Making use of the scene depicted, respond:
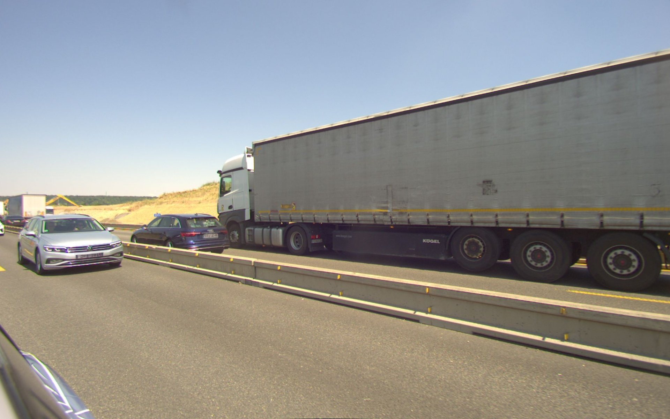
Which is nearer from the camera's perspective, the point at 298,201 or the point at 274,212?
the point at 298,201

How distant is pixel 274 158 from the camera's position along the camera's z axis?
12129 mm

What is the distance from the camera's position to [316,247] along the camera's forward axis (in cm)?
1133

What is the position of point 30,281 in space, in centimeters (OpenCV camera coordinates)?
(-664, 159, 773)

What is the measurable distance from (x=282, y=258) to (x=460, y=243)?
5641 millimetres

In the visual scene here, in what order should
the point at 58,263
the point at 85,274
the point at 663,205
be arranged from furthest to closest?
the point at 58,263 > the point at 85,274 > the point at 663,205

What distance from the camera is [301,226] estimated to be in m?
13.7

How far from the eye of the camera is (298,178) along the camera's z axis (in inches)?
446

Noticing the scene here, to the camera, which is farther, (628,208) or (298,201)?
(298,201)

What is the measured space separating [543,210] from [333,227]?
5.68 m

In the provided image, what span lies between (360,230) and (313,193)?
192cm

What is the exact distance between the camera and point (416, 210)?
28.2ft

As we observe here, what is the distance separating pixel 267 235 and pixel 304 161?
3.07 metres

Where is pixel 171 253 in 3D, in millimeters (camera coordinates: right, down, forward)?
(-4189, 1156, 9226)

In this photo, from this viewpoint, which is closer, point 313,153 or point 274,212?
point 313,153

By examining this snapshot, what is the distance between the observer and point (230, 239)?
1057 cm

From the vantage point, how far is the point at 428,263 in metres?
9.02

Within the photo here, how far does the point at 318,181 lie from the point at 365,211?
6.36ft

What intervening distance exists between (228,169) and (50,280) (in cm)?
696

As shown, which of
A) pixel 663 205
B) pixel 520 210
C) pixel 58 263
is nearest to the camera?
pixel 663 205

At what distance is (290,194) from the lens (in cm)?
1162

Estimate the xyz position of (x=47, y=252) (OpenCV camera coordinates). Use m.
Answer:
(-7.58, 1.17, 9.36)

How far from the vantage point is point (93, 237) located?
10.3 metres
